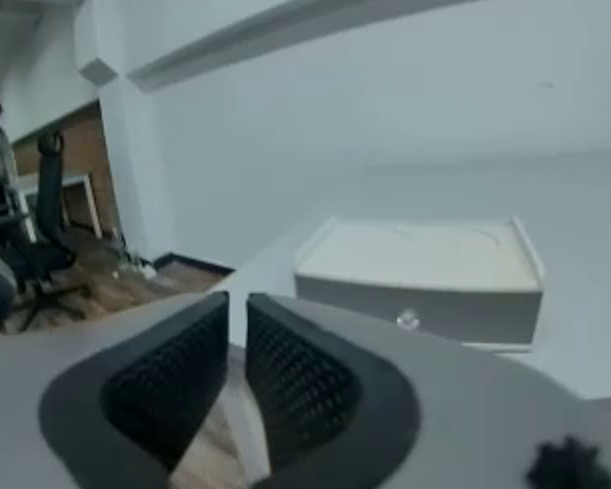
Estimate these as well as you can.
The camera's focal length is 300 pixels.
How far off is the spot at pixel (336, 256) from whoever took this picture? Answer in a sentence. It's 0.35 m away.
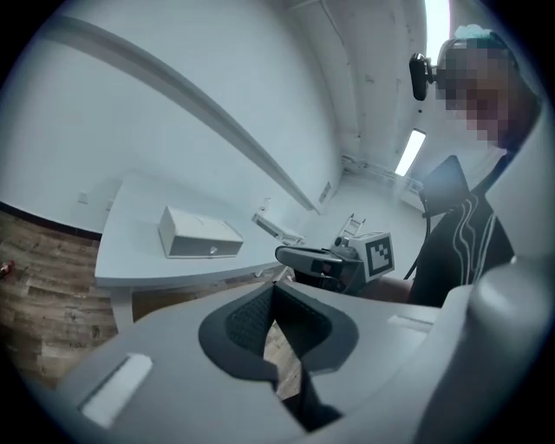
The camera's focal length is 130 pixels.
How far off is the spot at pixel (356, 117) from whoever took this picture? Answer in a sentence. It's 1.70 m away.
